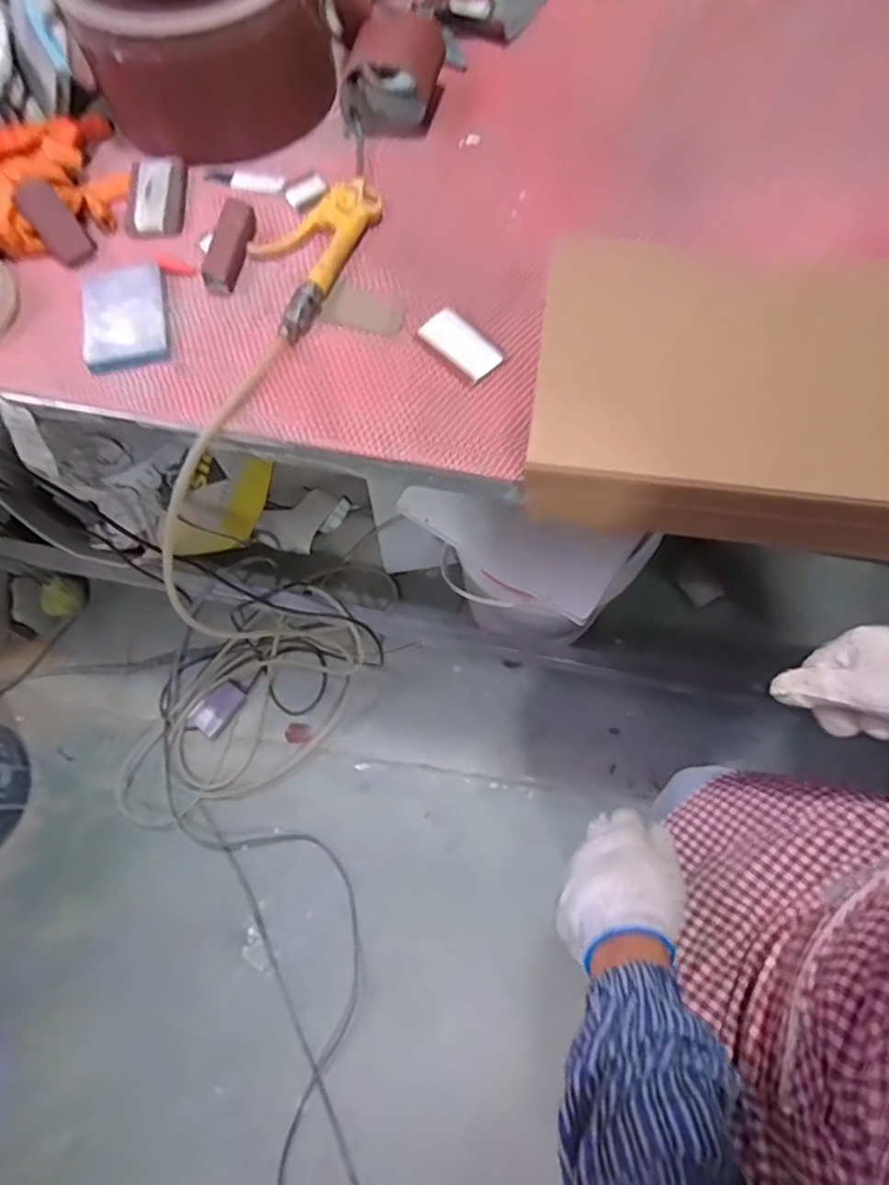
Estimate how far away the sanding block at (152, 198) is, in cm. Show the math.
Endpoints: (154, 158), (154, 238)
Real size ≈ 7.5 cm
Apparent size = 238 − 158 = 80 px
Focal length ≈ 650 px
Depth = focal length × real size / apparent size = 650 × 7.5 / 80 = 60.9 cm
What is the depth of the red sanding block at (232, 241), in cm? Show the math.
Endpoints: (244, 201), (210, 291)
Real size ≈ 8.4 cm
Apparent size = √((244 − 210)² + (291 − 201)²) = 96 px
Depth = focal length × real size / apparent size = 650 × 8.4 / 96 = 56.9 cm
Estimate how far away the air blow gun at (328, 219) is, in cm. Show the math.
Endpoints: (356, 118), (291, 345)
Real size ≈ 21.2 cm
Apparent size = √((356 − 291)² + (345 − 118)²) = 236 px
Depth = focal length × real size / apparent size = 650 × 21.2 / 236 = 58.4 cm
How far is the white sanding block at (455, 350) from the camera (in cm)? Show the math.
Endpoints: (429, 318), (493, 372)
Real size ≈ 6.9 cm
Apparent size = √((493 − 429)² + (372 − 318)²) = 84 px
Depth = focal length × real size / apparent size = 650 × 6.9 / 84 = 53.4 cm
